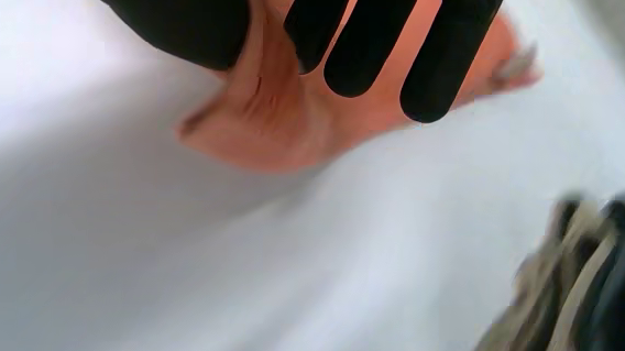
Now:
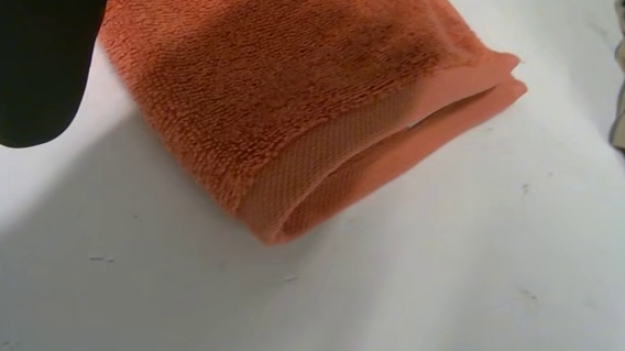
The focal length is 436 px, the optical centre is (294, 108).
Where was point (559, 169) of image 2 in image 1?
out of view
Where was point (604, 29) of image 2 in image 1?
[523, 232]
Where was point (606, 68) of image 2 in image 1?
[495, 287]
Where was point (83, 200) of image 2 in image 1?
out of view
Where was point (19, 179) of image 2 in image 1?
out of view
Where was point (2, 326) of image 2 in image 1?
out of view
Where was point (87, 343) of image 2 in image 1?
out of view
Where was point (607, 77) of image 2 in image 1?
[489, 299]
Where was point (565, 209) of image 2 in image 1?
out of view
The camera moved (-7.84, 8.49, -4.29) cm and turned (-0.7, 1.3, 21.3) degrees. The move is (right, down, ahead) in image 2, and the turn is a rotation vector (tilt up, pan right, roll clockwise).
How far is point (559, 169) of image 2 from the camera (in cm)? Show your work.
In image 1: out of view, so can't triangulate
Depth by eye ~ 23.1 cm
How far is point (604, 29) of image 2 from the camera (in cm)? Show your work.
In image 1: (523, 232)
Lens distortion: small
Corrected for the turn = (523, 232) rotated by (0.7, -1.3, -21.3) degrees = (538, 137)
Parallax in y = 137 - 29 = 108 px
Pixels from centre = 137 - 108 = 29 px
Depth = (focal length * move down - pixels from centre * move ahead) / parallax = (436 * 8.49 - 29 * (-4.29)) / 108 = (3701.64 - (-124.41)) / 108 = 3826.05 / 108 = 35.4 cm
